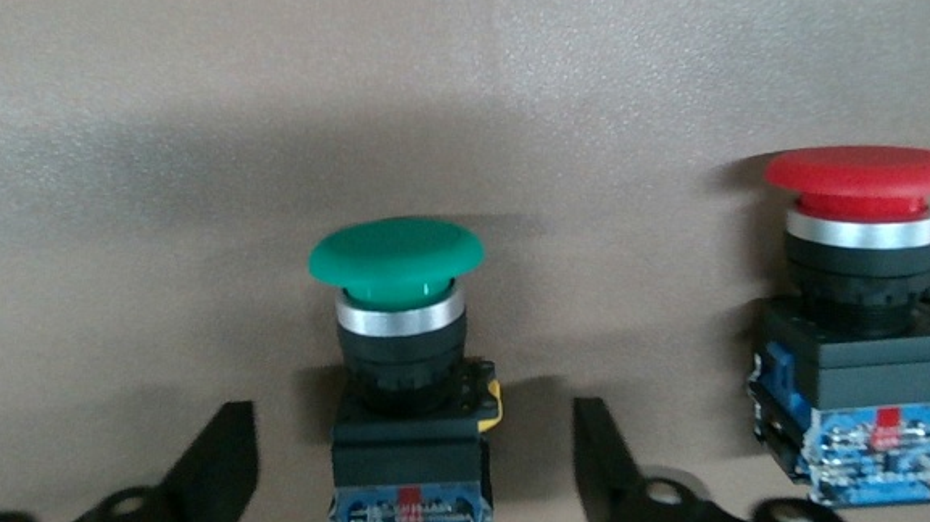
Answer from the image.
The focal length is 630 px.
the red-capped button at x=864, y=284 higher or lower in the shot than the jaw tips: Higher.
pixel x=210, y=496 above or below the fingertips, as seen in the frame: Below.
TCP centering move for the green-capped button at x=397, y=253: Left: 0 cm, up: 5 cm.
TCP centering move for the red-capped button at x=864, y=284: Right: 10 cm, up: 4 cm.
